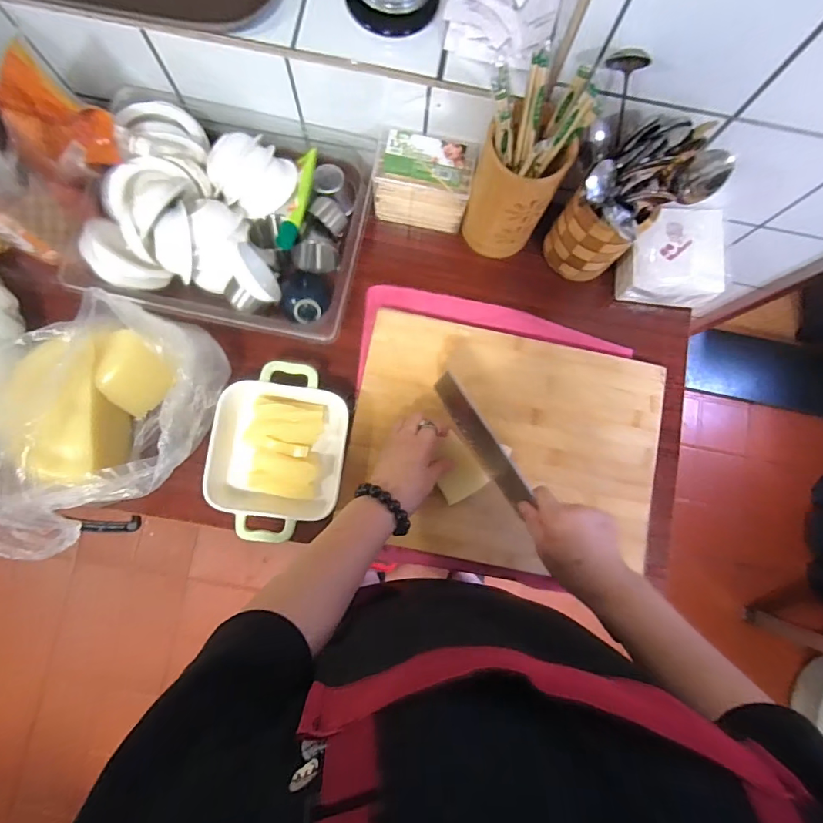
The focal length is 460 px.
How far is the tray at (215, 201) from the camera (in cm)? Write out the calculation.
Edge pixels: (100, 187), (356, 258)
True span ≈ 31.6 cm
Span in the image = √((356 - 100)² + (258 - 187)²) = 266 px
Depth = focal length · true span / span in the image = 460 · 31.6 / 266 = 54.6 cm
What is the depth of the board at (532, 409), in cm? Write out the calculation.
Edge pixels: (354, 418), (654, 483)
True span ≈ 37.8 cm
Span in the image = √((654 - 354)² + (483 - 418)²) = 307 px
Depth = focal length · true span / span in the image = 460 · 37.8 / 307 = 56.6 cm
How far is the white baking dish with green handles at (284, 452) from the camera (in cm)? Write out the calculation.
Edge pixels: (275, 361), (275, 543)
True span ≈ 21.6 cm
Span in the image = 543 - 361 = 182 px
Depth = focal length · true span / span in the image = 460 · 21.6 / 182 = 54.6 cm
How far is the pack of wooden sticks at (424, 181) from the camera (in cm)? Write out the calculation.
Edge pixels: (373, 171), (469, 191)
True span ≈ 12.1 cm
Span in the image = √((469 - 373)² + (191 - 171)²) = 98 px
Depth = focal length · true span / span in the image = 460 · 12.1 / 98 = 56.8 cm
